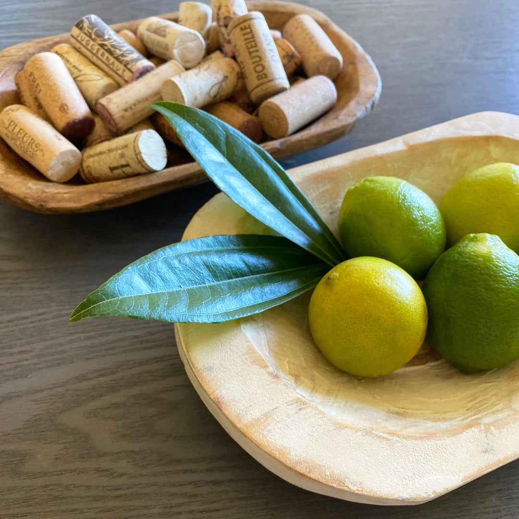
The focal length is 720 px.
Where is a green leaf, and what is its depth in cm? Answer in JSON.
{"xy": [207, 279], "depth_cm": 28.6}
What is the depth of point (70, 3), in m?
0.559
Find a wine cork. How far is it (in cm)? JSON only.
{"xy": [258, 56], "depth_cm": 41.3}
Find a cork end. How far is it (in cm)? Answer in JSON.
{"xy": [151, 150], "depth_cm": 36.1}
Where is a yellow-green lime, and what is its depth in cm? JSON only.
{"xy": [367, 317], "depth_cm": 28.0}
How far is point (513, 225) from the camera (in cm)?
31.2
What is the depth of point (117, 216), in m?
0.390
